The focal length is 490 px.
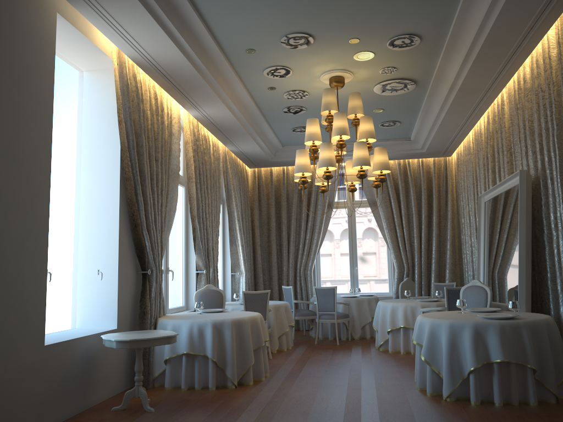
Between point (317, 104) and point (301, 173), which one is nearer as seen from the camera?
point (301, 173)

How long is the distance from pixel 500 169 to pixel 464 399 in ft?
14.1

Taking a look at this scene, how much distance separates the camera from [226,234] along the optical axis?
11204mm

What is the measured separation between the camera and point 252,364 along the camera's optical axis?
6.14m

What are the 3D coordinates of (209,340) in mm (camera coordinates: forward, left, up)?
(5963, 878, -1590)

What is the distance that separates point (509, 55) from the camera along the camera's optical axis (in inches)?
244

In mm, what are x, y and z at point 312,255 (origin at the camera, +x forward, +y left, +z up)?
(11803, -752, -1071)

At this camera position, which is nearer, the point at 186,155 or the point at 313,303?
the point at 186,155

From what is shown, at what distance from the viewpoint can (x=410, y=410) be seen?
4.82 meters

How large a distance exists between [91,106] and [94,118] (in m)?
0.17

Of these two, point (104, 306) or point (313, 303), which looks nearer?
point (104, 306)

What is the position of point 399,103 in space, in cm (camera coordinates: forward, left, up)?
(862, -208, 191)

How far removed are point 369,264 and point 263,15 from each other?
45.9 feet

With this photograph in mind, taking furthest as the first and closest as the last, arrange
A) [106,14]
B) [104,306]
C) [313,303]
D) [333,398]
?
[313,303] > [104,306] > [333,398] > [106,14]

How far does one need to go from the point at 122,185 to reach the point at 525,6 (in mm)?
4999

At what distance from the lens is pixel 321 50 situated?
6501mm

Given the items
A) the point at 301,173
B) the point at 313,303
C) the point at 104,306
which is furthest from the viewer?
the point at 313,303

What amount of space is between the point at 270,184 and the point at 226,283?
2.81 meters

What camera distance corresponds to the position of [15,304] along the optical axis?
4.17 m

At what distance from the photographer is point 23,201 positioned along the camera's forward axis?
4.33 m

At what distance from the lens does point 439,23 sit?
5876mm

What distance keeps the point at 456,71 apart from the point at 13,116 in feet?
18.3

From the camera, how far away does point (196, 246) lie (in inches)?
335
